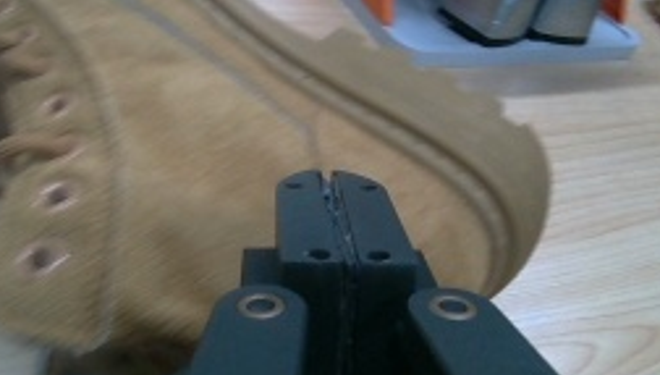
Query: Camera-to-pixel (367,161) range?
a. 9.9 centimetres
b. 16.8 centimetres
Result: b
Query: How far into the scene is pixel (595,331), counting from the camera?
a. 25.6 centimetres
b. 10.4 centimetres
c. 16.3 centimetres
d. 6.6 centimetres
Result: a
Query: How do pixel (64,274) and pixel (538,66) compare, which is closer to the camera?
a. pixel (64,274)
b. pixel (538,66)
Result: a
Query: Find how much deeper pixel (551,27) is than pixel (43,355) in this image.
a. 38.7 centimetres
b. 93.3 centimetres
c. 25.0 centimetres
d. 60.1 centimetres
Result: c
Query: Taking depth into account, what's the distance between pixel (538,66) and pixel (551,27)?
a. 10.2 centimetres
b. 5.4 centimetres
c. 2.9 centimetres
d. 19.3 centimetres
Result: c
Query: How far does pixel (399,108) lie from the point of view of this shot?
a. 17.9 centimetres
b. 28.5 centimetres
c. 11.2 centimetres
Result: a
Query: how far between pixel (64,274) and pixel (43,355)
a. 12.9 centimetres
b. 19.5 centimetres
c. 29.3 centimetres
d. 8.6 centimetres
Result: d
